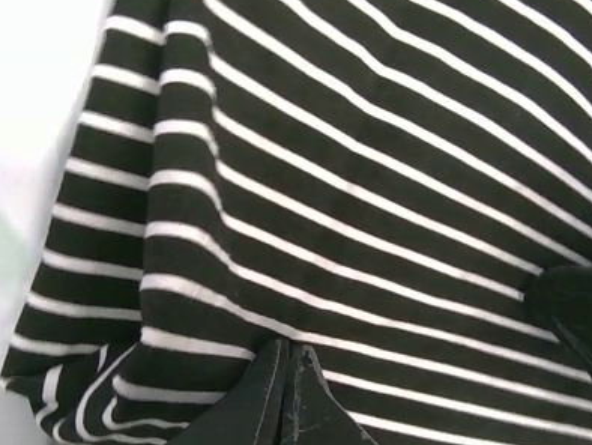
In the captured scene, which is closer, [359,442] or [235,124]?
[359,442]

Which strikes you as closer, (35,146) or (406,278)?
(35,146)

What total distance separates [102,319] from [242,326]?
3.2cm

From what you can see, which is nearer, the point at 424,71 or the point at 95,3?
the point at 95,3

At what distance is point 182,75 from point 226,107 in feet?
0.05

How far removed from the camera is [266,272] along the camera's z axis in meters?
0.14

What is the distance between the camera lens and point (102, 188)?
124 millimetres

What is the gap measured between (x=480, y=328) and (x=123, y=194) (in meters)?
0.11

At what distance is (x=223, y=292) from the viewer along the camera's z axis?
0.13 meters

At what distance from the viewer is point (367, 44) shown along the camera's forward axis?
5.76 inches

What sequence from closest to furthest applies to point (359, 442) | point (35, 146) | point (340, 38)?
point (359, 442) < point (35, 146) < point (340, 38)

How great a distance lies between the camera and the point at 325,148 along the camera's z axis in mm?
146

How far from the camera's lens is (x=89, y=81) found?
12.2 centimetres

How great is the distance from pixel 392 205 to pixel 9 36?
9.6 centimetres

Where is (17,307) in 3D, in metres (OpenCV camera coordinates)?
(-0.058, 0.018, 0.122)

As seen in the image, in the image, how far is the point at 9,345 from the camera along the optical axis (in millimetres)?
122

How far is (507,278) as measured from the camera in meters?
0.18

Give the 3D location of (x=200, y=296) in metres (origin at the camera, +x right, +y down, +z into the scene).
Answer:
(-0.021, 0.016, 0.128)

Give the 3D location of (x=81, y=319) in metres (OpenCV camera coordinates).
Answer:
(-0.046, 0.021, 0.126)

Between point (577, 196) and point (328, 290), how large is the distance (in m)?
0.09

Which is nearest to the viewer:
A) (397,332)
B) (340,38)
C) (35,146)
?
(35,146)

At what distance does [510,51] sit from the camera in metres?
0.16

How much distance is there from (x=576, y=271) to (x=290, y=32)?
10.4 centimetres
